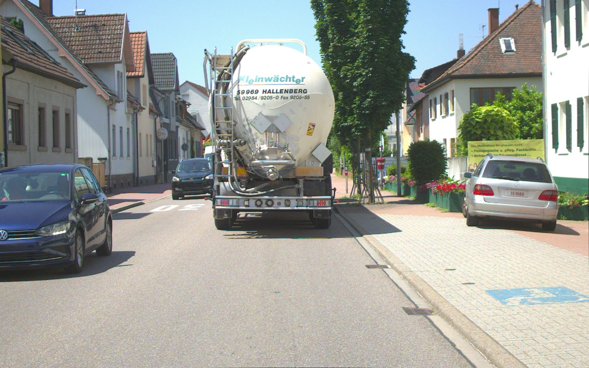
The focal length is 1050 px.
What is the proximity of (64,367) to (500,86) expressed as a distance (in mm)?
53818

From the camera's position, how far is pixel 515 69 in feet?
194

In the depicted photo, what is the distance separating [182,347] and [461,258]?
774 centimetres

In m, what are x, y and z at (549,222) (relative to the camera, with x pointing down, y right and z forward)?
(0.85, 5.16, 21.10)

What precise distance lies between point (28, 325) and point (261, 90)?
414 inches

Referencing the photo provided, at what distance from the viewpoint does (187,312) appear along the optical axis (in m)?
10.8

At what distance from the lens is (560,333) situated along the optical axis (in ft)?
29.3

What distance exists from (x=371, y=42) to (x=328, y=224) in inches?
370

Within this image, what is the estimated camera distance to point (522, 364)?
7.81m

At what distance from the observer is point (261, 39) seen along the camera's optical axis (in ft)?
67.6

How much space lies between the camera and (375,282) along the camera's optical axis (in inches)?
524

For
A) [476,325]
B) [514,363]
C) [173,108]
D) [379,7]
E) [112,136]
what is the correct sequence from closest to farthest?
[514,363]
[476,325]
[379,7]
[112,136]
[173,108]

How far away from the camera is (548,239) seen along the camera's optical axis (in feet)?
59.4

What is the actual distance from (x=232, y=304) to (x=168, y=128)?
188 feet

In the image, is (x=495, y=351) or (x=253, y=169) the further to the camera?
(x=253, y=169)

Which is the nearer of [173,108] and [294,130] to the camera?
[294,130]

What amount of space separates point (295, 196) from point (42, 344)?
11.4 m

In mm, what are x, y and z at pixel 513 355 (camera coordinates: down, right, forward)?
(1341, 1696, 8075)

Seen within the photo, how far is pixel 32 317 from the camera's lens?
10649mm

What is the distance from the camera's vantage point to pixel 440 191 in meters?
28.7

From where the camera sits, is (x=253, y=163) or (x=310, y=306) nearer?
(x=310, y=306)

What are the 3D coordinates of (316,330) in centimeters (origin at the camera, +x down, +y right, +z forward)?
(136, 22, 959)

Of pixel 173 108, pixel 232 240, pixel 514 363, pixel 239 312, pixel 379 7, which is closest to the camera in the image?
pixel 514 363
